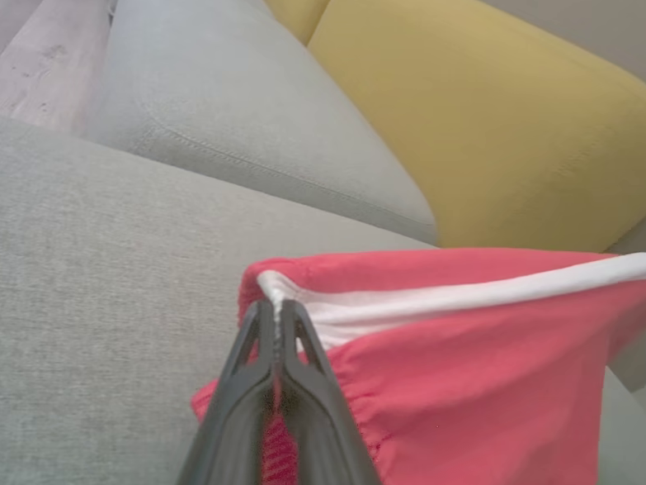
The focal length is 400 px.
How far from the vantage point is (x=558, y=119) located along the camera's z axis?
2.282 ft

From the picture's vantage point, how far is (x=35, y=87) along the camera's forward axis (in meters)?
0.996

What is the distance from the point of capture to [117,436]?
5.52 inches

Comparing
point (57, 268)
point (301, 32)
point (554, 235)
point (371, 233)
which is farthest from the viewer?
point (301, 32)

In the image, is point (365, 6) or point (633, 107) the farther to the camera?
point (365, 6)

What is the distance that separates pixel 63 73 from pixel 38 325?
1286 mm

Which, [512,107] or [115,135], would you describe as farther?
[512,107]

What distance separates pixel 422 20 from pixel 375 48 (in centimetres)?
15.2

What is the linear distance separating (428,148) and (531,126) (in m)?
0.209

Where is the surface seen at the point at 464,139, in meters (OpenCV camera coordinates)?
(0.268, -0.195, 0.822)

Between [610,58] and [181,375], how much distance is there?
1.164m

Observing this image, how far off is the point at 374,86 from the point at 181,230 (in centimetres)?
96.2

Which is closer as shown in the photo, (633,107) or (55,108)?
(633,107)

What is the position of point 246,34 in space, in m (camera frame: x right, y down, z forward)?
(-0.165, -0.443, 0.882)

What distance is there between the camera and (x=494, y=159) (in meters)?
0.759

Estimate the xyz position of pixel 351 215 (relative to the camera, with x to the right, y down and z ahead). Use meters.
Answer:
(0.042, -0.040, 0.628)

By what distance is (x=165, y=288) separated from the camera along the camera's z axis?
0.209 meters

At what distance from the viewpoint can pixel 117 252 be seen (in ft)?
0.690

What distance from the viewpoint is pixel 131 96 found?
0.503 metres

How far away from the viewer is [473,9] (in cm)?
96.1

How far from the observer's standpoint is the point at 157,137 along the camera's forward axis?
0.468m

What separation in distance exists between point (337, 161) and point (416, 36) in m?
0.578

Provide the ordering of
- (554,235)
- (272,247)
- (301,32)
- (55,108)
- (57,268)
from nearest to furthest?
(57,268) < (272,247) < (554,235) < (55,108) < (301,32)
